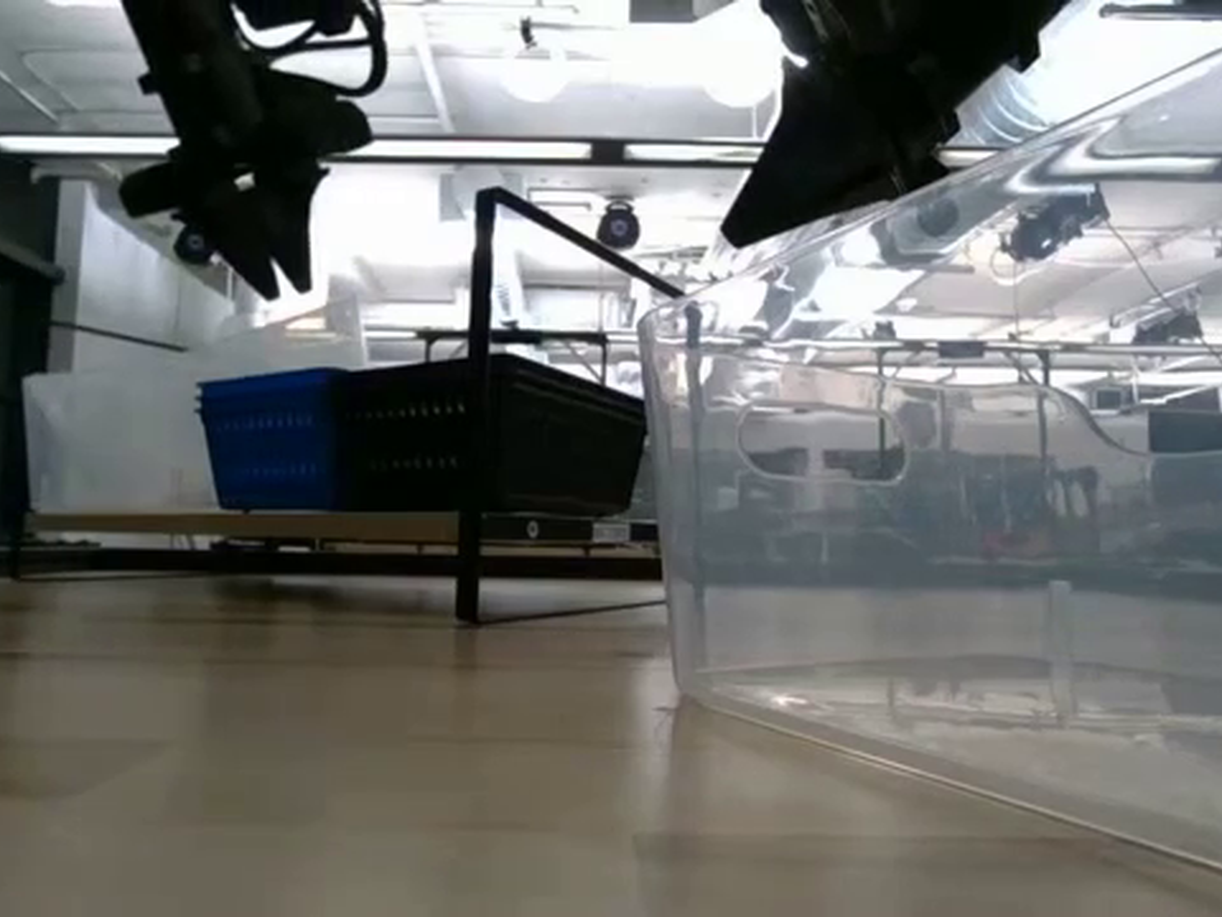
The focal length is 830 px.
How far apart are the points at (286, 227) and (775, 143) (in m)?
0.307
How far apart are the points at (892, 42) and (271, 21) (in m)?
0.384
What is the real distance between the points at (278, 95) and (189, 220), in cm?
9.7
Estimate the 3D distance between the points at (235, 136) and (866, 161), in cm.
36.2
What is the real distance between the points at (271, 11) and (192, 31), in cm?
5.3
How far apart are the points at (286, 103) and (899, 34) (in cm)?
37.5
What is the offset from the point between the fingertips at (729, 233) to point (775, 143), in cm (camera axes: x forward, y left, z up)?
-2.2, -1.7, 3.5
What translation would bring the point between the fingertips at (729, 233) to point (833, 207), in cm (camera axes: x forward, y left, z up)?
-1.3, -4.6, 0.8
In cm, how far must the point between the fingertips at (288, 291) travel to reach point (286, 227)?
4.9
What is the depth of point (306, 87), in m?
0.542
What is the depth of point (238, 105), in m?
0.495
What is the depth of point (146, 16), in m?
0.471
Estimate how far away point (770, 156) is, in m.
0.380
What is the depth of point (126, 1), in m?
0.474
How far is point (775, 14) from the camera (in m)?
0.406
